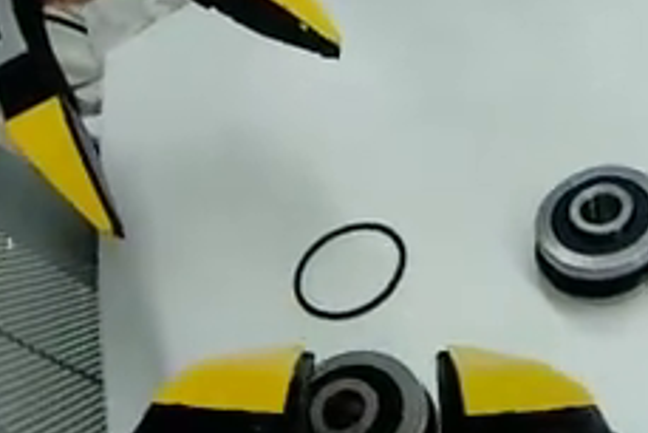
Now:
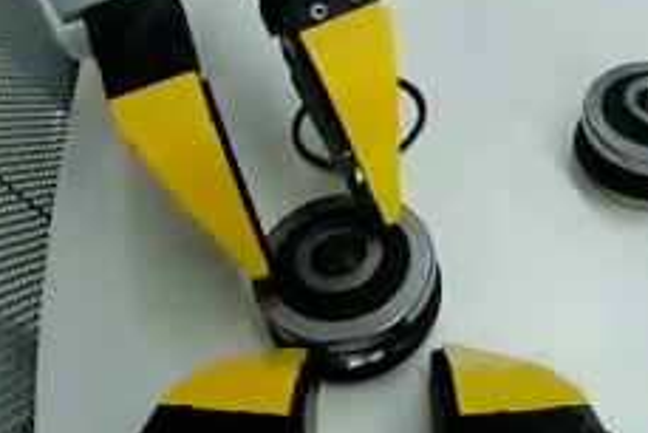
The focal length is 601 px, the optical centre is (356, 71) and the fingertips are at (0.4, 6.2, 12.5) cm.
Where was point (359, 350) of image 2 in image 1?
out of view
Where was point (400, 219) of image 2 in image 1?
[389, 368]
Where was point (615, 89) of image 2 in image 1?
[560, 206]
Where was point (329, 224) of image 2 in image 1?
[335, 382]
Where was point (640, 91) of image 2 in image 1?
[583, 204]
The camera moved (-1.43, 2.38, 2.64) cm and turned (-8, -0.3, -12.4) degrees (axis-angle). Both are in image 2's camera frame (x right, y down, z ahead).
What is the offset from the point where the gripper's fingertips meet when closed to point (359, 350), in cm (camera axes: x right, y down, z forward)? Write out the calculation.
Match in image 1: out of view, so can't triangulate
Estimated depth ≈ 11.6 cm
Right of the camera ≈ 0.1 cm
Down from the camera ≈ 5.8 cm
From the fingertips = (right, down, depth) − fingertips = (0.1, 5.8, 11.6) − (0.4, 6.2, 12.5) = (-0.3, -0.4, -0.9) cm
Is that point where the fingertips would close? yes
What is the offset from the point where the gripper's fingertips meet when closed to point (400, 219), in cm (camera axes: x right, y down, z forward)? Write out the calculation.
Match in image 1: (389, 368)
Lens distortion: noticeable, but triangulation still works here
With the camera's turn undone = (389, 368) rotated by (8, 0.3, 12.4) degrees = (338, 271)
Disparity in x = 338 − 400 = -62 px
Pixels from centre = 338 − 356 = -18 px
Depth = (focal length × move right − pixels from centre × move ahead) ÷ disparity = (601 × (-1.43) − (-18) × 2.64) ÷ (-62) = (-859.43 − (-47.52)) ÷ (-62) = -811.91 ÷ (-62) = 13.1 cm
Right of the camera = (x − centre x) × depth ÷ focal length = (400 − 356) × 13.1 ÷ 601 = 1.0 cm
Down from the camera = (y − centre y) × depth ÷ focal length = (219 − 71) × 13.1 ÷ 601 = 3.2 cm
From the fingertips = (right, down, depth) − fingertips = (1.0, 3.2, 13.1) − (0.4, 6.2, 12.5) = (0.6, -3.0, 0.6) cm
Is that point where the fingertips would close? no
